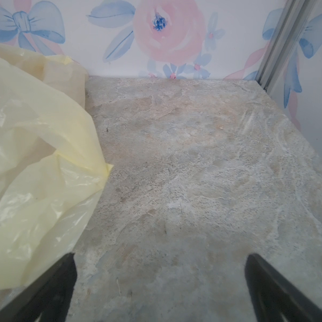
How far does the spot at pixel (147,301) lie from the point of view of this shot? Measure in cm. Answer: 14.5 centimeters
Determine the distance from the spot at pixel (163,103) to the spot at pixel (147,301). Measure in cm. Answer: 27.3 centimeters
Between the spot at pixel (163,103) and the spot at pixel (229,236), which is at greater depth? Answer: the spot at pixel (163,103)
Of the spot at pixel (85,27) and the spot at pixel (280,81), which one is farther from the camera? Answer: the spot at pixel (280,81)
Distance of the spot at pixel (280,81) relative to the spot at pixel (276,59)? Measure in cm. Answer: 4.6 centimeters
Please give distance of the spot at pixel (229,236) from the spot at pixel (85,27). Measure in cm. Answer: 41.6 centimeters
Estimate the camera's range to the spot at pixel (105,70). Measure in cm. Answer: 40.7 centimeters
